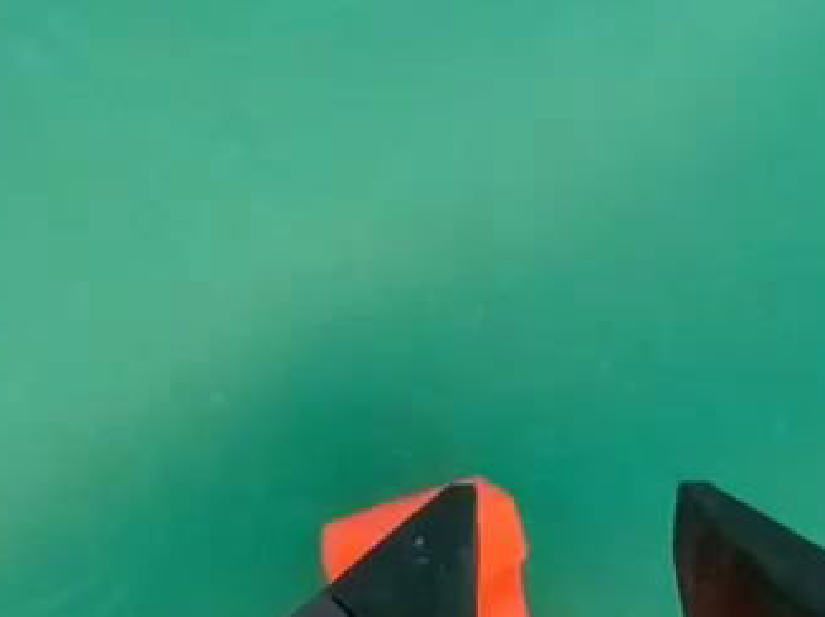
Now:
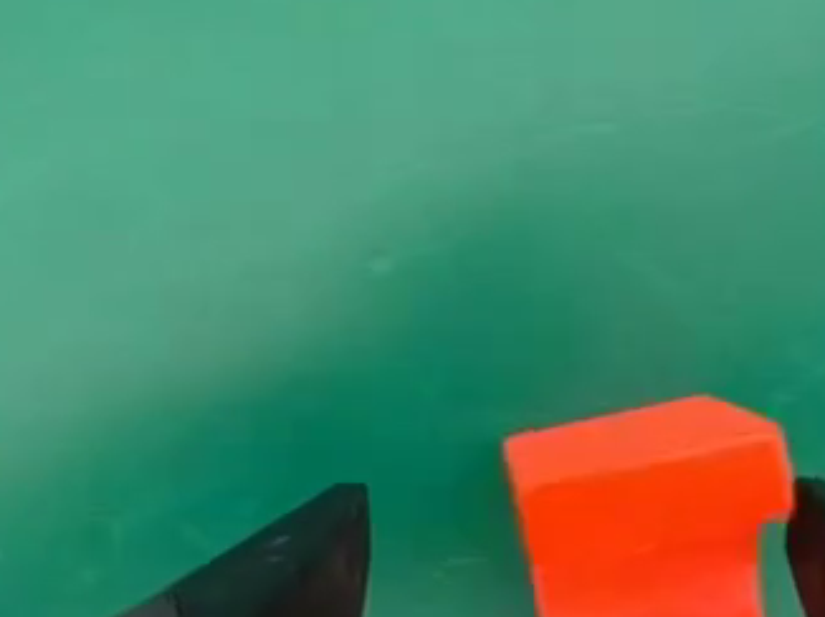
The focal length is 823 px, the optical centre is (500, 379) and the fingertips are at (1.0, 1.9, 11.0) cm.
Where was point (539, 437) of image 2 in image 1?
[347, 523]
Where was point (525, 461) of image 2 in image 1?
[333, 542]
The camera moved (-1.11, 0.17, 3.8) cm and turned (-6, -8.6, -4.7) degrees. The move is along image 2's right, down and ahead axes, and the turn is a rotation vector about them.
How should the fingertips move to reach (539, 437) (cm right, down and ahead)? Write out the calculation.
Match in image 1: (347, 523)
Lens distortion: small
Without the rotation = (347, 523) rotated by (6, 8.6, 4.7) degrees = (466, 426)
Disparity in x = 466 − 539 = -73 px
Pixels from centre = 466 − 500 = -34 px
Depth = (focal length × move right − pixels from centre × move ahead) ÷ disparity = (823 × (-1.11) − (-34) × 3.8) ÷ (-73) = (-913.53 − (-129.2)) ÷ (-73) = -784.33 ÷ (-73) = 10.7 cm
Right of the camera = (x − centre x) × depth ÷ focal length = (539 − 500) × 10.7 ÷ 823 = 0.5 cm
Down from the camera = (y − centre y) × depth ÷ focal length = (437 − 379) × 10.7 ÷ 823 = 0.8 cm
Offset = (right, down, depth) − fingertips = (0.5, 0.8, 10.7) − (1.0, 1.9, 11.0) = (-0.5, -1.1, -0.3) cm
If I closed now, would that point be between the fingertips? maybe
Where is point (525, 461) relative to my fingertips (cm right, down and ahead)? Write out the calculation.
Match in image 1: (333, 542)
Lens distortion: small
Without the rotation = (333, 542) rotated by (6, 8.6, 4.7) degrees = (451, 443)
Disparity in x = 451 − 525 = -74 px
Pixels from centre = 451 − 500 = -49 px
Depth = (focal length × move right − pixels from centre × move ahead) ÷ disparity = (823 × (-1.11) − (-49) × 3.8) ÷ (-74) = (-913.53 − (-186.2)) ÷ (-74) = -727.33 ÷ (-74) = 9.8 cm
Right of the camera = (x − centre x) × depth ÷ focal length = (525 − 500) × 9.8 ÷ 823 = 0.3 cm
Down from the camera = (y − centre y) × depth ÷ focal length = (461 − 379) × 9.8 ÷ 823 = 1.0 cm
Offset = (right, down, depth) − fingertips = (0.3, 1.0, 9.8) − (1.0, 1.9, 11.0) = (-0.7, -0.9, -1.2) cm
If I closed now, would that point be between the fingertips? maybe
